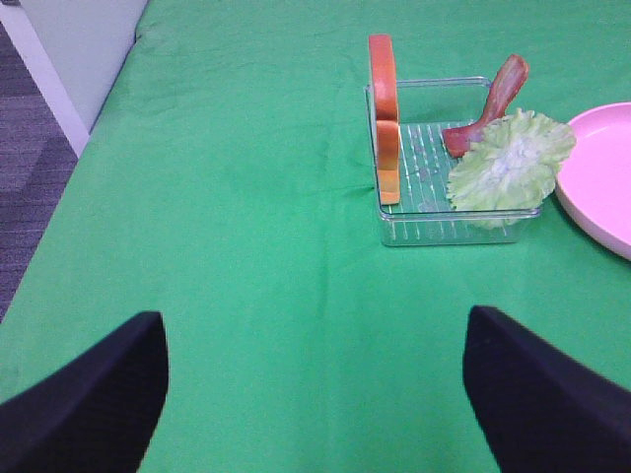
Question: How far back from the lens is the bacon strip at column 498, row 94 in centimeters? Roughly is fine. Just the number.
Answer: 48

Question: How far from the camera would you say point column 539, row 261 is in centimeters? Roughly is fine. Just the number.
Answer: 42

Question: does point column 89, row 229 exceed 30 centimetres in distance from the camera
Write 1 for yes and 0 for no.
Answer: 1

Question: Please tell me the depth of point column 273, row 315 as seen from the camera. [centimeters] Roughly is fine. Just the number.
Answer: 40

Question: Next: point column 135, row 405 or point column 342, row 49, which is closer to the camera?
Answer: point column 135, row 405

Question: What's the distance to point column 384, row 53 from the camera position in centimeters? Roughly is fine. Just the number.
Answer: 38

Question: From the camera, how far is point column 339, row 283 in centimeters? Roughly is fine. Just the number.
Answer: 42

